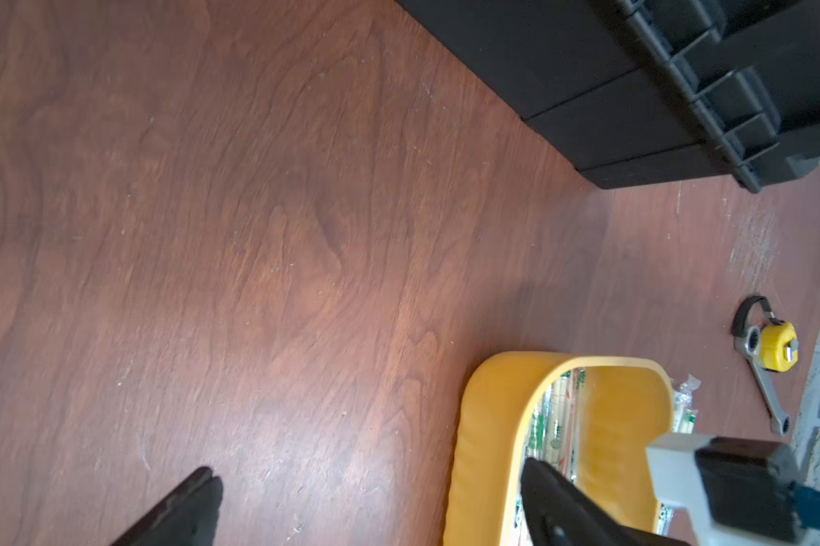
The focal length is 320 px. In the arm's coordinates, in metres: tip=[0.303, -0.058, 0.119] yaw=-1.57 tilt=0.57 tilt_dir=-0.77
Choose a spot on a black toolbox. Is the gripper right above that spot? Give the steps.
Black toolbox: at (592, 74)
Spot straight below the gripper: (304, 366)
Offset right in the picture ≈ 0.148 m
Offset up in the picture ≈ 0.156 m
Picture right, in the arm's axes = (cos(yaw), sin(yaw)) = (cos(-1.57), sin(-1.57)) = (0.001, -1.000)
Picture up, in the arm's axes = (-sin(yaw), cos(yaw)) = (1.000, 0.001)
Move = offset right · picture right + offset up · picture up = 0.148 · (0.001, -1.000) + 0.156 · (1.000, 0.001) = (0.156, -0.148) m
Target = tip + move = (0.303, -0.058) + (0.156, -0.148) = (0.459, -0.206) m
Distance to move = √(0.156² + (-0.148)²) = 0.215 m
Lined up (within 0.02 m)? 0.215 ≥ 0.02, so no
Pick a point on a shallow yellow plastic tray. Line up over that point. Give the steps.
Shallow yellow plastic tray: at (626, 401)
Spot straight below the gripper: (304, 366)
Offset right in the picture ≈ 0.253 m
Offset up in the picture ≈ -0.047 m
Picture right, in the arm's axes = (cos(yaw), sin(yaw)) = (cos(-1.57), sin(-1.57)) = (0.001, -1.000)
Picture up, in the arm's axes = (-sin(yaw), cos(yaw)) = (1.000, 0.001)
Move = offset right · picture right + offset up · picture up = 0.253 · (0.001, -1.000) + (-0.047) · (1.000, 0.001) = (-0.047, -0.253) m
Target = tip + move = (0.303, -0.058) + (-0.047, -0.253) = (0.256, -0.311) m
Distance to move = √((-0.047)² + (-0.253)²) = 0.257 m
Lined up to begin with (within 0.02 m)? 0.257 ≥ 0.02, so no
